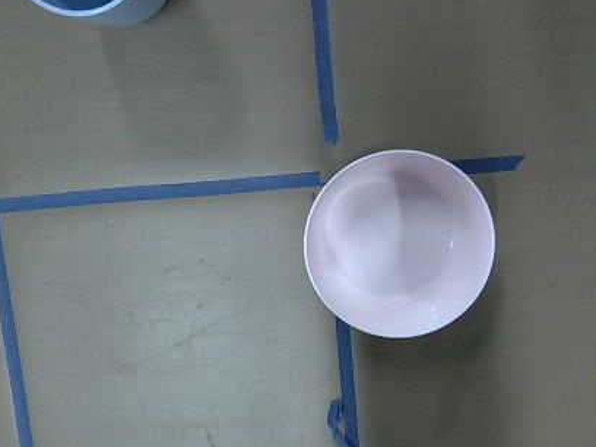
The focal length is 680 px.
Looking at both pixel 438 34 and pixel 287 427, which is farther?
pixel 287 427

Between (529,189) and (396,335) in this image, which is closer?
(396,335)

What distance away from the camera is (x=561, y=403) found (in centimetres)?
47.7

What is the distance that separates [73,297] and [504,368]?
0.309 metres

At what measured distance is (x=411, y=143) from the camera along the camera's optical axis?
1.493 ft

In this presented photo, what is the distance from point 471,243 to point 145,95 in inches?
9.32

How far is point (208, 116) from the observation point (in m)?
0.456

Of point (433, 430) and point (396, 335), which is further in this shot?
point (433, 430)

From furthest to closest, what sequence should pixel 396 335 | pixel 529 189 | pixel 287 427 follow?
pixel 287 427
pixel 529 189
pixel 396 335

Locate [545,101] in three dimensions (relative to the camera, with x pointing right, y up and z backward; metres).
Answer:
(0.164, 0.081, -0.448)

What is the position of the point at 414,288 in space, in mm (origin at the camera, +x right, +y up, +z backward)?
(80, -45, -463)

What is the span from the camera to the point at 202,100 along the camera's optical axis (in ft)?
1.493

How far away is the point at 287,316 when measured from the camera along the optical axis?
0.475 m

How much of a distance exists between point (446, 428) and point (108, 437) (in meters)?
0.245

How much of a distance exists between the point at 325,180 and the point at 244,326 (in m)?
0.118

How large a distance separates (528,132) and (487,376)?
0.173 meters

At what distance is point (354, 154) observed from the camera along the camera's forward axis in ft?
1.500

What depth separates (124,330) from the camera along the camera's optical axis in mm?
480

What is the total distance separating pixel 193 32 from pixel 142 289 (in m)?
0.179

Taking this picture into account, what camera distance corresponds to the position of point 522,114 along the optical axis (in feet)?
1.476

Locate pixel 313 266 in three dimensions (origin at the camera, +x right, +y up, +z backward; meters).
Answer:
(0.010, -0.028, -0.437)

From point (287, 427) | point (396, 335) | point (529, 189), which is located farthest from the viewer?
point (287, 427)

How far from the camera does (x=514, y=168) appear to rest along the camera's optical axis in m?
0.455
